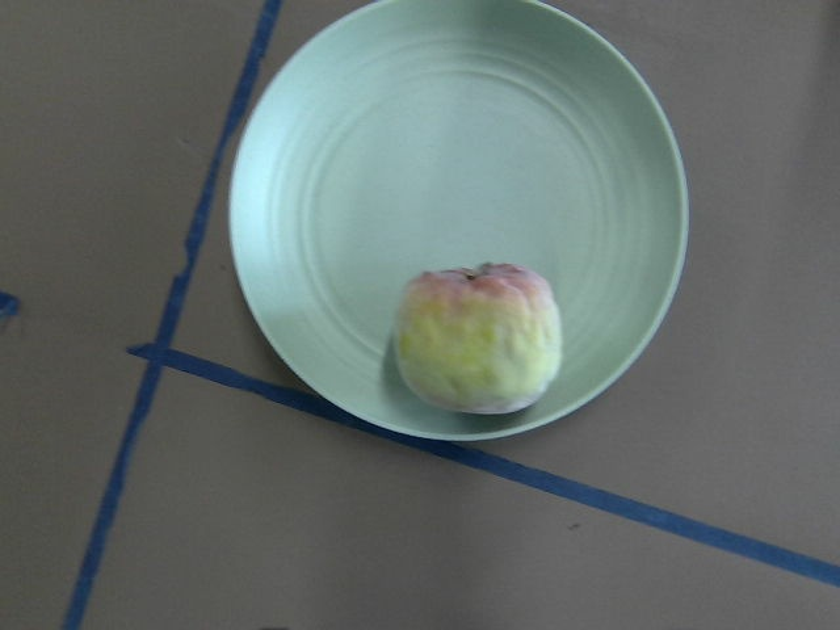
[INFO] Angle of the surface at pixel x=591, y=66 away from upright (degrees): 49°
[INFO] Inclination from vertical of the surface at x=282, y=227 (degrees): 61°
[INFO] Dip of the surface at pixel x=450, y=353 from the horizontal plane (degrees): 14°
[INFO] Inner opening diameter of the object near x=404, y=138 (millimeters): 216mm
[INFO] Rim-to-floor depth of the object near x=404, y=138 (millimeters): 24mm
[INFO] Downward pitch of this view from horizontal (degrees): 84°
